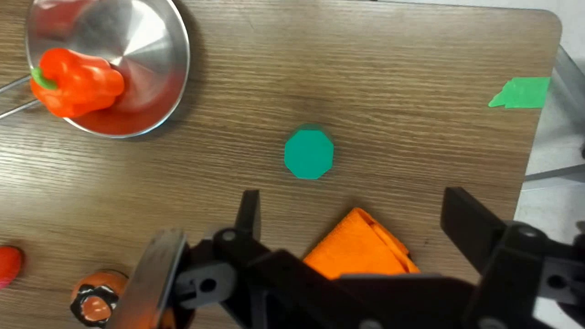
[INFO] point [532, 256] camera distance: 0.10 meters.
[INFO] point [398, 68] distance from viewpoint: 0.27 meters.
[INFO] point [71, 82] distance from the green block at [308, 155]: 0.18 meters.
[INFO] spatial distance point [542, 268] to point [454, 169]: 0.21 meters.
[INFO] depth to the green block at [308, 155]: 0.27 meters.
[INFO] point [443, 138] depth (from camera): 0.28 meters.
